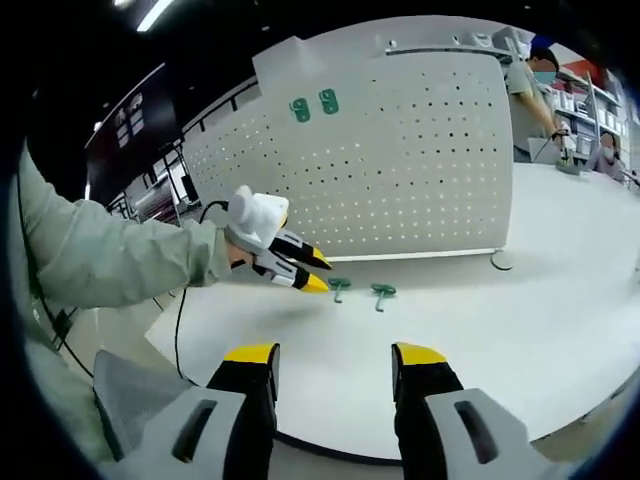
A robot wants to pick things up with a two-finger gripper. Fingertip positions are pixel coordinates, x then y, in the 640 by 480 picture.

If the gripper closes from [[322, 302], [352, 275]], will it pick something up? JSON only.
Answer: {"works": true}

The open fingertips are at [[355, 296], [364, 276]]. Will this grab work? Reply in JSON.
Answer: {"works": false, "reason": "misses"}

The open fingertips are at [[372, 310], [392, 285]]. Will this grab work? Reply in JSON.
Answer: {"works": true}

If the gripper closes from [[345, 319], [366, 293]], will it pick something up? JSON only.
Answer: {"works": false, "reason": "misses"}

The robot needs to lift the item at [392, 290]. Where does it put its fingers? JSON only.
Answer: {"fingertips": [[380, 280], [383, 314]]}

